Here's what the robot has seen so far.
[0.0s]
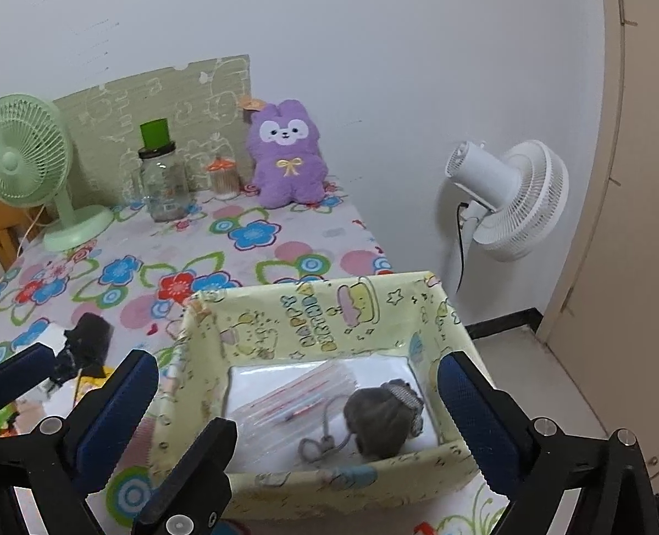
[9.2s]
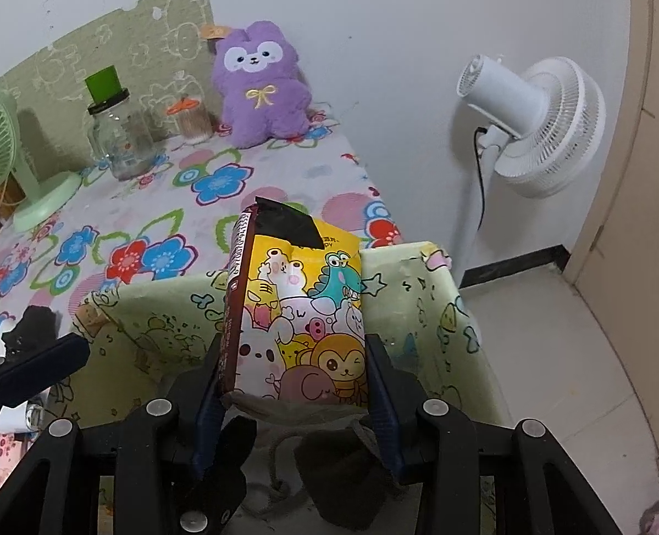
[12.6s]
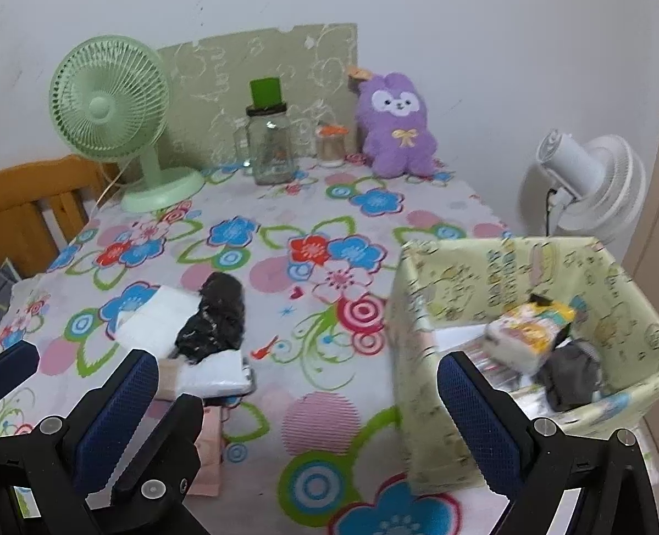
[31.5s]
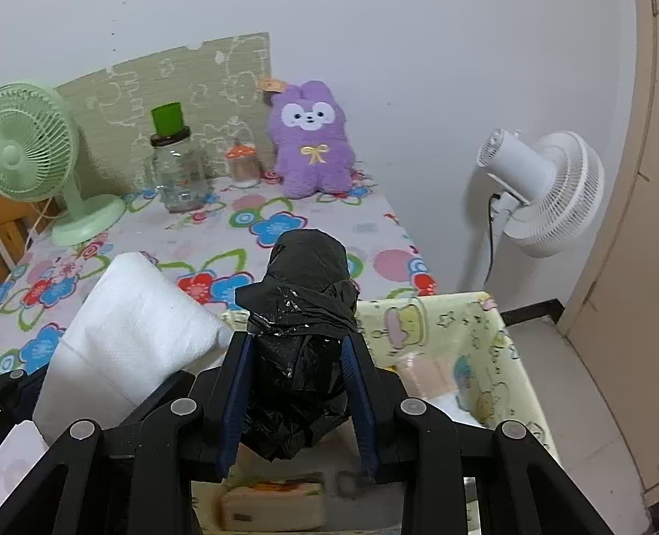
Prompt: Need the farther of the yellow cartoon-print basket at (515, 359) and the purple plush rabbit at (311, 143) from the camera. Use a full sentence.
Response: In terms of distance to the camera, between the yellow cartoon-print basket at (515, 359) and the purple plush rabbit at (311, 143) the larger belongs to the purple plush rabbit.

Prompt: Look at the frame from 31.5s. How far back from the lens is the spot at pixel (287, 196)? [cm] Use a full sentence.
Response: Judging by eye, the spot at pixel (287, 196) is 55.4 cm from the camera.

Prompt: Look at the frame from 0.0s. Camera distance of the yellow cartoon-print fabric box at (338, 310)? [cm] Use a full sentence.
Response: The distance from the camera to the yellow cartoon-print fabric box at (338, 310) is 27.0 cm.

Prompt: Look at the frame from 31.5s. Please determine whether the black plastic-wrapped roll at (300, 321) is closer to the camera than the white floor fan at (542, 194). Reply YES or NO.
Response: YES.

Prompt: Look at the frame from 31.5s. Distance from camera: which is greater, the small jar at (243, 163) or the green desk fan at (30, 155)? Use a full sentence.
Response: Comparing how far the small jar at (243, 163) and the green desk fan at (30, 155) are from the camera, the farther is the small jar.

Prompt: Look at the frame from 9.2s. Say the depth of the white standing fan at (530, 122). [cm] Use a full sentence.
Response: Seen from the camera, the white standing fan at (530, 122) lies at a depth of 47.1 cm.

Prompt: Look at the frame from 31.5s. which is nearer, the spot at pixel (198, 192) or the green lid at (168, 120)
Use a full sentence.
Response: Between the spot at pixel (198, 192) and the green lid at (168, 120), the one that comes first in depth is the green lid at (168, 120).

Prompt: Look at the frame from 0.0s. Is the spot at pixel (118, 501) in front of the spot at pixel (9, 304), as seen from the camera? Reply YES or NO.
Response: YES.

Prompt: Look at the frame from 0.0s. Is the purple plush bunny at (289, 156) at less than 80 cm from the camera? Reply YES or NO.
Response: YES.

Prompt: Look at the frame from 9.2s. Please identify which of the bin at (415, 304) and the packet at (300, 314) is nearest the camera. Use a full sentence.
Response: Of the bin at (415, 304) and the packet at (300, 314), nearest the camera position is the packet.

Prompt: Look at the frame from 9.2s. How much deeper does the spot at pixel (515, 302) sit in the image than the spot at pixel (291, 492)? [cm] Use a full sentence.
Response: The spot at pixel (515, 302) sits deeper in the scene than the spot at pixel (291, 492), by 92.8 cm.

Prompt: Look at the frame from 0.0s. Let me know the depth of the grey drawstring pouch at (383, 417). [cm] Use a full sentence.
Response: The z-distance from the camera to the grey drawstring pouch at (383, 417) is 22.0 cm.

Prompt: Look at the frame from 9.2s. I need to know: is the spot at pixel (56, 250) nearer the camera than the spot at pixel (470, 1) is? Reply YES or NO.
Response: YES.

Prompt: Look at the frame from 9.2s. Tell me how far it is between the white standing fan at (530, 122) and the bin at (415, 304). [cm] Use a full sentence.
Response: The distance separating the white standing fan at (530, 122) and the bin at (415, 304) is roughly 50.3 cm.

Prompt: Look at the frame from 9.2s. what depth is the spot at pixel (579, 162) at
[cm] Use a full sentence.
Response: In camera coordinates, the spot at pixel (579, 162) has a depth of 40.7 cm.

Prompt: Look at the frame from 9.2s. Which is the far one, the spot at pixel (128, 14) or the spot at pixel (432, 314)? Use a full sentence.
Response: Of the spot at pixel (128, 14) and the spot at pixel (432, 314), the camera is farther from the spot at pixel (128, 14).

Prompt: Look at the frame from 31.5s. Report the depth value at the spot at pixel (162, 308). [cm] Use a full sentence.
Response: The camera sees the spot at pixel (162, 308) at a depth of 12.3 cm.

